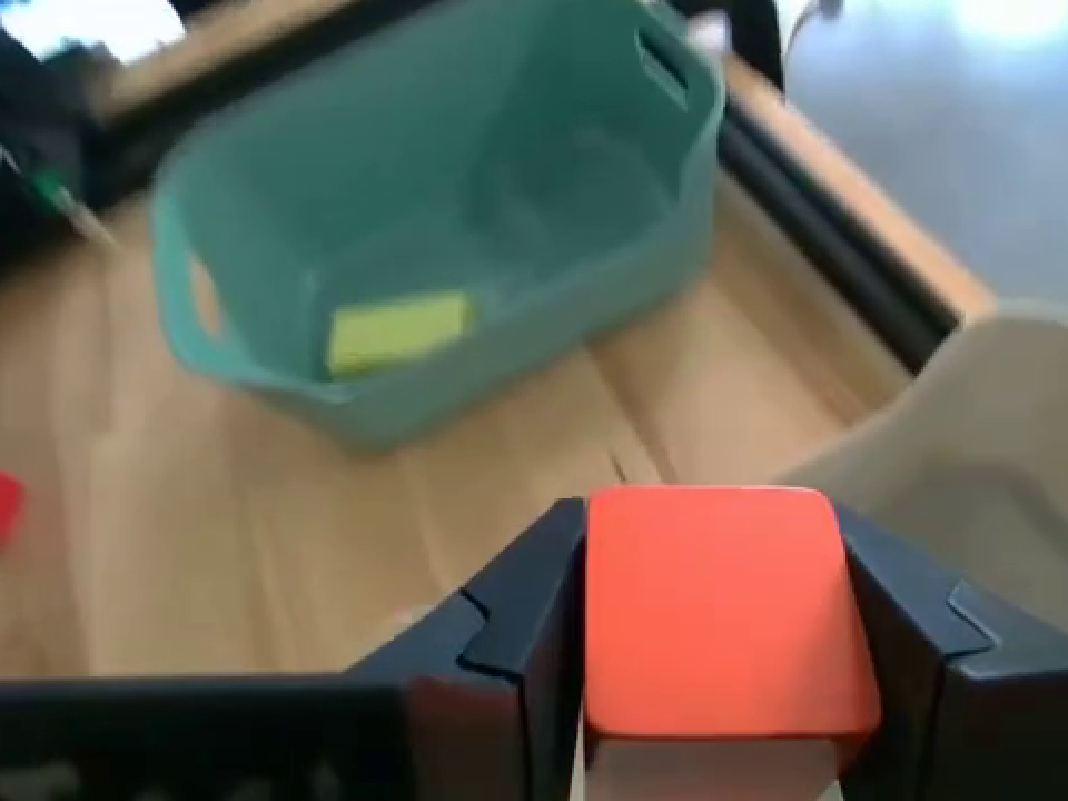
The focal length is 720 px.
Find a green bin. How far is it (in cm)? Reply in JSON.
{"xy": [455, 212], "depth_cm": 35.4}
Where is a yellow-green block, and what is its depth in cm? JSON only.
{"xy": [397, 332], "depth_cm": 29.8}
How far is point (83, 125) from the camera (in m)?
0.430
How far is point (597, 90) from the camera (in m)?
0.339
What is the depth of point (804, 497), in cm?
9.0
